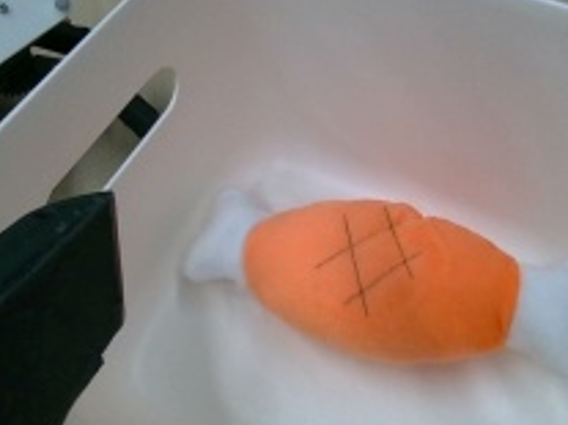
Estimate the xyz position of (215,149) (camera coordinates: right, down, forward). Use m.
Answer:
(-0.034, -0.033, 0.309)

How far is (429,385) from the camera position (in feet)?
0.922

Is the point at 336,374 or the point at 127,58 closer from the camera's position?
the point at 127,58

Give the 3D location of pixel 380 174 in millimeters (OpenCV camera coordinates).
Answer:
(54, -22, 331)

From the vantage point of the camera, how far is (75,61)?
21.1cm

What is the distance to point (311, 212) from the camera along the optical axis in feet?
0.942

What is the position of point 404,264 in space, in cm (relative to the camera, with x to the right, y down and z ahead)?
(5.3, 2.2, 25.9)

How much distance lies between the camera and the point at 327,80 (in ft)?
0.973

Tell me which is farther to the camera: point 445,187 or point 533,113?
point 445,187

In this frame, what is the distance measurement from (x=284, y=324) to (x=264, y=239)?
47 mm

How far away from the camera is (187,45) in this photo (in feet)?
0.852

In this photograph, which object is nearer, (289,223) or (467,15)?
(467,15)

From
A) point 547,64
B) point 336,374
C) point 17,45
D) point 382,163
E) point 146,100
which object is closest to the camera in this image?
point 547,64

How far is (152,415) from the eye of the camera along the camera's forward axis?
286 mm

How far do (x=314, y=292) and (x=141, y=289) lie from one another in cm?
9.2

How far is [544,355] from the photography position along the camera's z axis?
25.4 centimetres

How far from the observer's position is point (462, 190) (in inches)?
12.20

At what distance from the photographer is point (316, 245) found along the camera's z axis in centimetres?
27.2

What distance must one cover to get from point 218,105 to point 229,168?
4.0 centimetres

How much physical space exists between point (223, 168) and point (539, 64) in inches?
6.52

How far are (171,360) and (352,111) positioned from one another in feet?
0.503

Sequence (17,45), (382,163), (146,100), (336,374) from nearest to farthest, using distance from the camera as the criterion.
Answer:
(17,45), (336,374), (382,163), (146,100)
